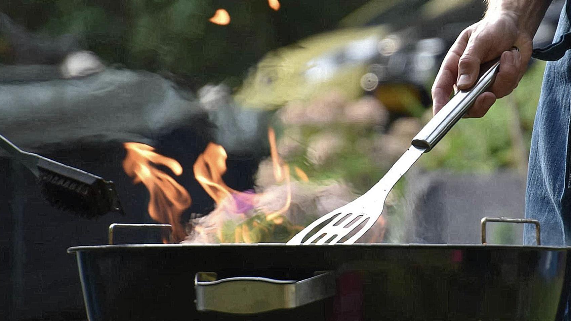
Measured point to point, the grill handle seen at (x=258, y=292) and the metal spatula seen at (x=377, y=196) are 0.2 m apart.
